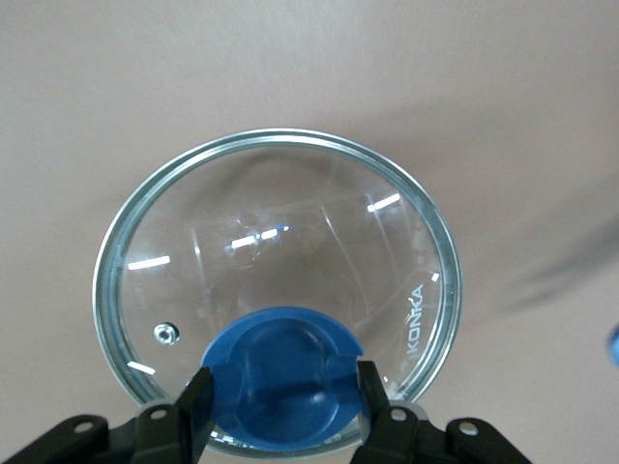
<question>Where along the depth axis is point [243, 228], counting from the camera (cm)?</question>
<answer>24.5 centimeters</answer>
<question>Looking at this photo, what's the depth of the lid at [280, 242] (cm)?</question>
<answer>24.8 centimeters</answer>
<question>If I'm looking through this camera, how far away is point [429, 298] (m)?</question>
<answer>0.237 meters</answer>
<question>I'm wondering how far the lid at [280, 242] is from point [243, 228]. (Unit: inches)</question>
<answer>1.0 inches</answer>
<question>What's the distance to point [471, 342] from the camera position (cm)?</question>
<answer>30.0 centimeters</answer>
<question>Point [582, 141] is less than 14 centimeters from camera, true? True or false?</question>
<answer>false</answer>
